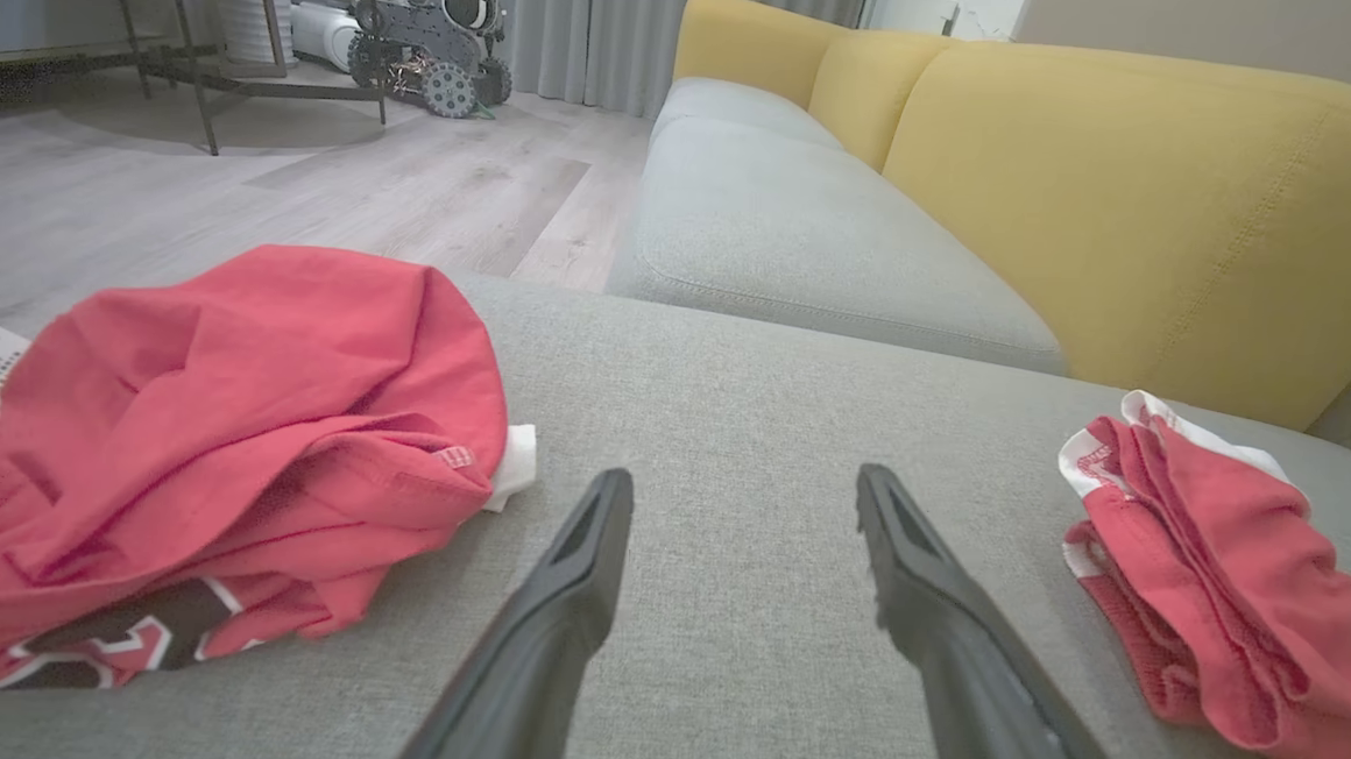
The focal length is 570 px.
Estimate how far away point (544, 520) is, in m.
0.232
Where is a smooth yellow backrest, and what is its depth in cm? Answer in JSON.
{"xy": [1214, 207], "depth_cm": 58.9}
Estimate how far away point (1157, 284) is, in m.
0.643
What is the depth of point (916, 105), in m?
1.369
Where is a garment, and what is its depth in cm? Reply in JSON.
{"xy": [1199, 557], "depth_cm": 21.1}
